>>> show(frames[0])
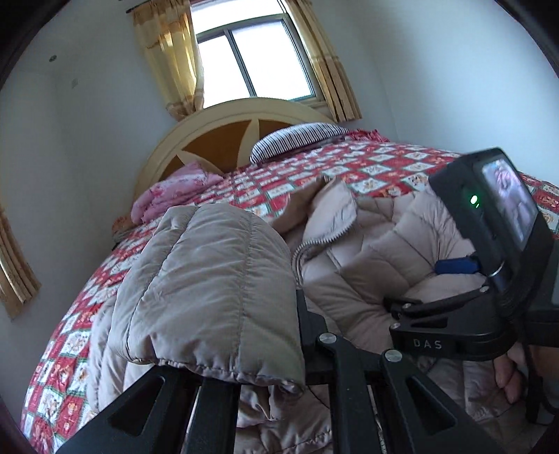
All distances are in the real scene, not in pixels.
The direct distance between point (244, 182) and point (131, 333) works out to 0.854 m.
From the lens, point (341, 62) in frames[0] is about 1.126 m away.
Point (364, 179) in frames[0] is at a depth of 0.469 m.
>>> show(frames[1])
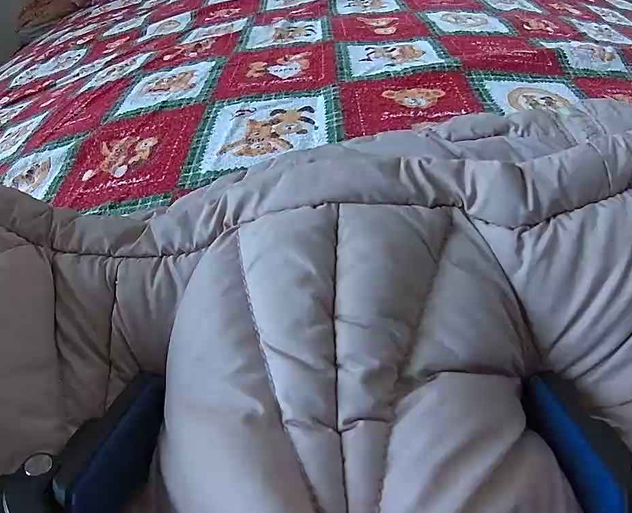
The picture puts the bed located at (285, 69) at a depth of 0.274 m.
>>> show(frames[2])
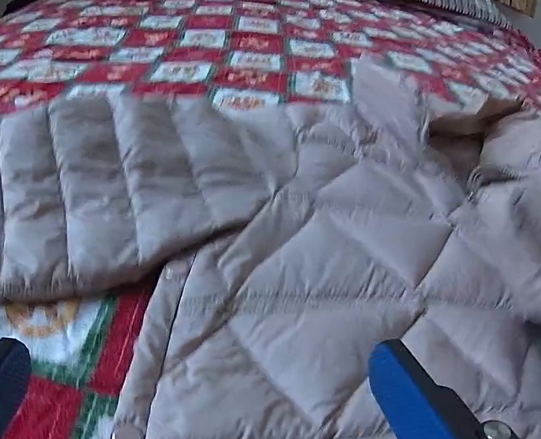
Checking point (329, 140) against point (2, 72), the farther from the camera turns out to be point (2, 72).
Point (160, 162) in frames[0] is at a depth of 1.285 m.
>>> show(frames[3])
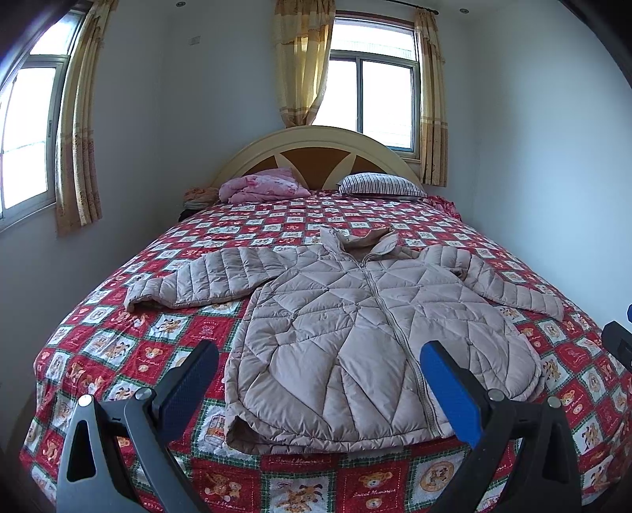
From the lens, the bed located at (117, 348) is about 0.312 m away.
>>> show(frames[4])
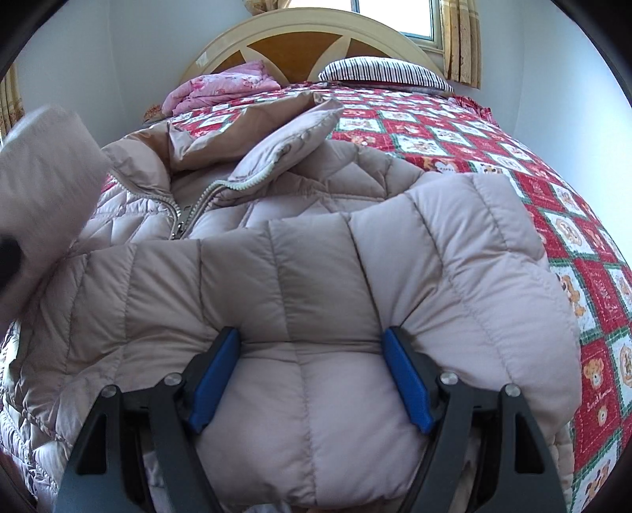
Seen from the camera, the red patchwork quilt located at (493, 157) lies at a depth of 0.264 m.
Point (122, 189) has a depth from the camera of 0.191 m.
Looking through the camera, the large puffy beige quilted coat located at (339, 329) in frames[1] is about 0.080 m away.
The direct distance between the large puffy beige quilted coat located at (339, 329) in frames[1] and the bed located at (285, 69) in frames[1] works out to 0.243 m.
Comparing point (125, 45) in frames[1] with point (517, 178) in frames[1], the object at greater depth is point (125, 45) in frames[1].
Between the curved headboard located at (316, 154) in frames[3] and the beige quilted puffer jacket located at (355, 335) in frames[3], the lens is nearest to the beige quilted puffer jacket.
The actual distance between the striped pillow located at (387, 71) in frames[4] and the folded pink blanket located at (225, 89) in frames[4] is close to 0.668 m.
